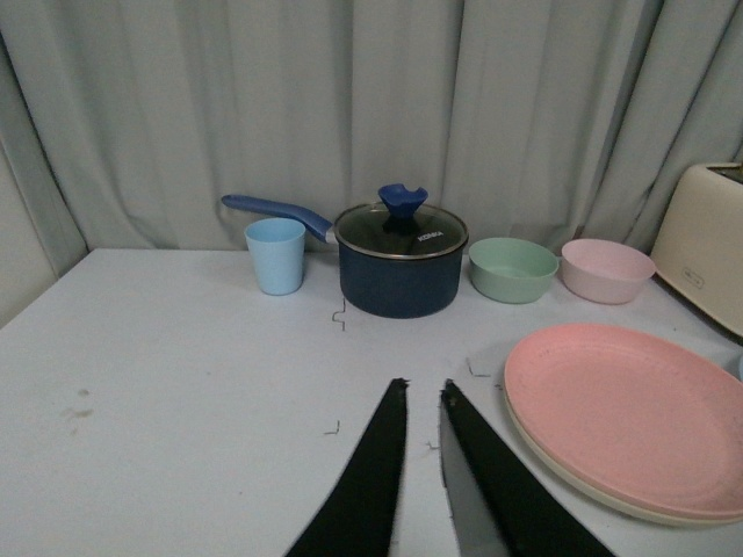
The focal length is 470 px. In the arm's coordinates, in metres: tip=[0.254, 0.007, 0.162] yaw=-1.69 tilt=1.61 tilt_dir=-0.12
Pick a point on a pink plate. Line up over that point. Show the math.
Pink plate: pixel (632, 412)
Going straight down, the gripper lands: below the image
Error right in the image ≈ 0.247 m
Error up in the image ≈ 0.244 m
Image right, in the arm's axes = (cos(yaw), sin(yaw)) = (cos(-1.69), sin(-1.69)) = (-0.119, -0.993)
Image up, in the arm's axes = (-sin(yaw), cos(yaw)) = (0.993, -0.119)
Move = error right × image right + error up × image up = 0.247 × (-0.119, -0.993) + 0.244 × (0.993, -0.119) = (0.213, -0.274) m
New position = tip + move = (0.254, 0.007) + (0.213, -0.274) = (0.467, -0.267) m
Distance to move = √(0.213² + (-0.274)²) = 0.347 m
Lined up already (within 0.02 m)? 0.347 ≥ 0.02, so no
